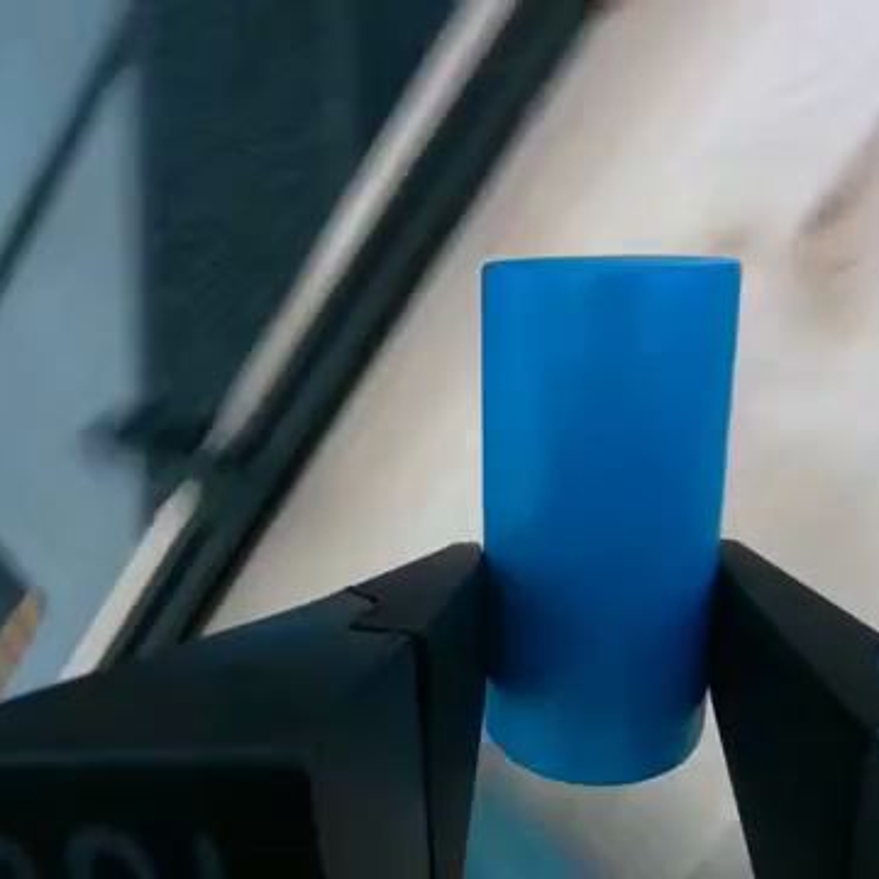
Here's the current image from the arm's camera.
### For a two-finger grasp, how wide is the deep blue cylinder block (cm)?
2.8

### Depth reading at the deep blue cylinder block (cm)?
8.6

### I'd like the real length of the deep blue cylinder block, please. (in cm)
6.1

